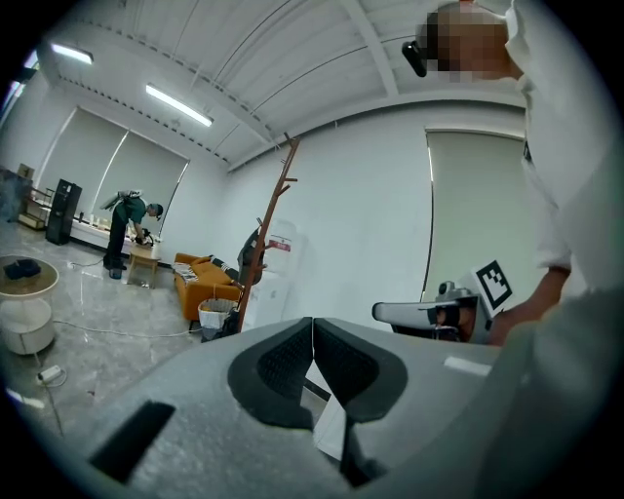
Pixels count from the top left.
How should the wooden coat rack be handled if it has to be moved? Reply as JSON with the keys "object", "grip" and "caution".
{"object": "wooden coat rack", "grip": "hold the main pole firmly and keep it upright", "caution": "take off anything hanging on it first and watch that it does not tip over"}
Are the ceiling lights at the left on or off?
Switched on
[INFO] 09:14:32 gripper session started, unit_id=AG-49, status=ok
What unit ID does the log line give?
AG-49
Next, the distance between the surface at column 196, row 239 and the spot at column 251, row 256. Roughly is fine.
339 centimeters
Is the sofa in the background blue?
No, the sofa is orange.
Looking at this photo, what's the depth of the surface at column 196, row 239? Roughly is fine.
300 centimeters
